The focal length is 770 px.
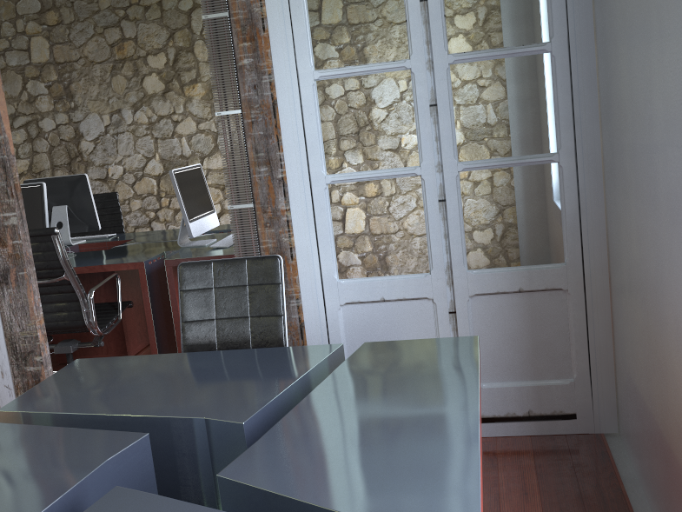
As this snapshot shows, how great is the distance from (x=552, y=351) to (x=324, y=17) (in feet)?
5.47

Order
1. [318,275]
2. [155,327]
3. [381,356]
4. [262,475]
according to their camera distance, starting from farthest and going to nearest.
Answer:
[155,327] → [318,275] → [381,356] → [262,475]

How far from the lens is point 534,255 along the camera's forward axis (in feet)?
10.3

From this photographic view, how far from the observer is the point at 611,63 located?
8.69ft

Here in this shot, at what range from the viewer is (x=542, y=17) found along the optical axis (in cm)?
295

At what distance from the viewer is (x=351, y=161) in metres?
3.19

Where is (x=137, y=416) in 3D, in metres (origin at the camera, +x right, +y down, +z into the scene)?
(-0.57, 0.45, 2.18)

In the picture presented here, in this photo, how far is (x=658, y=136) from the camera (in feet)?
6.72

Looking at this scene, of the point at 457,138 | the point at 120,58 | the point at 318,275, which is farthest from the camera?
the point at 120,58

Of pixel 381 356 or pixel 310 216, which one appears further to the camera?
pixel 310 216

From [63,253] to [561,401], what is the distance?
99.8 inches

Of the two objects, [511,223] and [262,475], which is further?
[511,223]

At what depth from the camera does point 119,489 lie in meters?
1.73

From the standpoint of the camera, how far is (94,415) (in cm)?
223

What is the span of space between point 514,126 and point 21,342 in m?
2.49

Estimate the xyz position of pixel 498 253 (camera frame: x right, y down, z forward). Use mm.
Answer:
(648, -11, 3163)

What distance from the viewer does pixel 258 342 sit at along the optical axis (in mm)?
2990

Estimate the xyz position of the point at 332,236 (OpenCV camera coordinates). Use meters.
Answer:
(-0.04, -0.08, 3.27)

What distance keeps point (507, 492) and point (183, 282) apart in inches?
57.7

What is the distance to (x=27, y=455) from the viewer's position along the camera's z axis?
1.99m

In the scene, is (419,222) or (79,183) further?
(79,183)

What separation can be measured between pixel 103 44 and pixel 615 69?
486 centimetres

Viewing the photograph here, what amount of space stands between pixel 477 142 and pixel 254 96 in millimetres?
940
